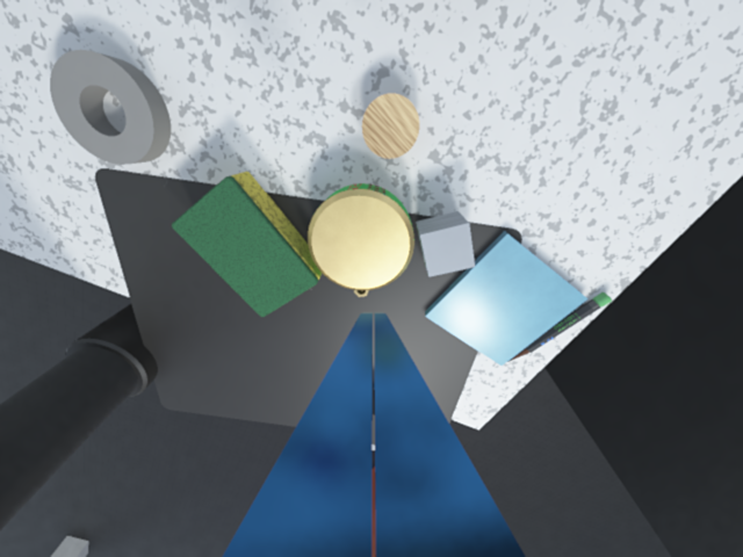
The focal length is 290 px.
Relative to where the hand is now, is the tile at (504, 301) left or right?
Confirmed: right.

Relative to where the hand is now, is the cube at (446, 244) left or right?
Confirmed: right.

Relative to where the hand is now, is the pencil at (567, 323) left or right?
Confirmed: right.

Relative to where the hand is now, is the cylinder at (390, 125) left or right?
Confirmed: right.

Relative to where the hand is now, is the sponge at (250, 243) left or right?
Confirmed: left.

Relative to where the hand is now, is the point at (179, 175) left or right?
Confirmed: left.

